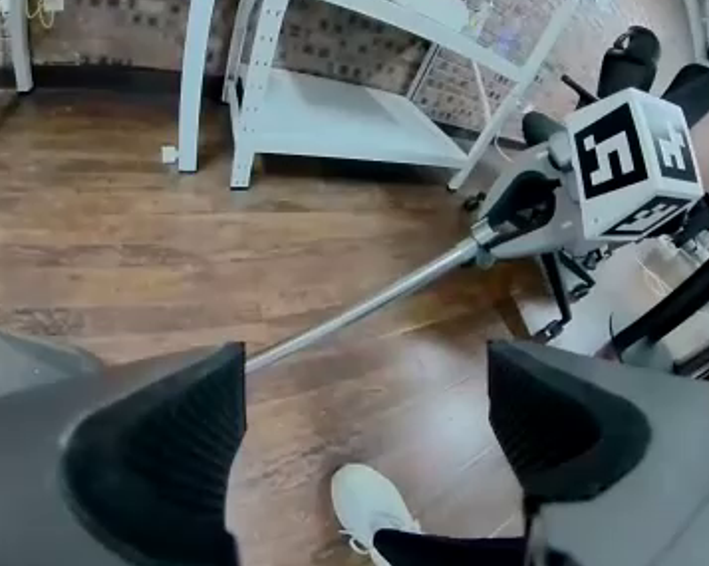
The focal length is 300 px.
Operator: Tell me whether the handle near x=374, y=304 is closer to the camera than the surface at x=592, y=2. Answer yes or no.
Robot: Yes.
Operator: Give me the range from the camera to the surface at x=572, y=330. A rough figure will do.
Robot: 1071 millimeters.
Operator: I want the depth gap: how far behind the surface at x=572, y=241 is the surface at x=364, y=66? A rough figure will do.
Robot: 977 millimeters.
